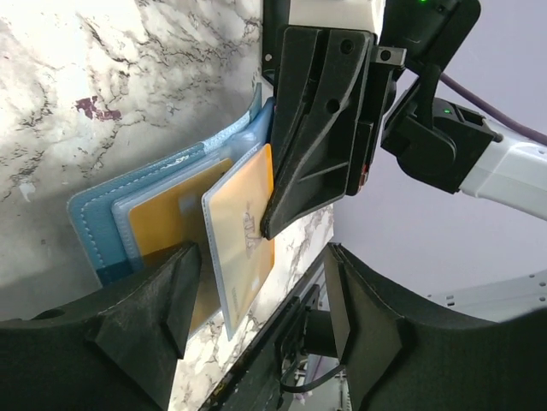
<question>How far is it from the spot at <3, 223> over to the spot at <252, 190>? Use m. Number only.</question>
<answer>0.097</answer>
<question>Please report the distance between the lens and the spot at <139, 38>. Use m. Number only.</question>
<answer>0.181</answer>
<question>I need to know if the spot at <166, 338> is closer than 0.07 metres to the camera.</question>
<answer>No</answer>
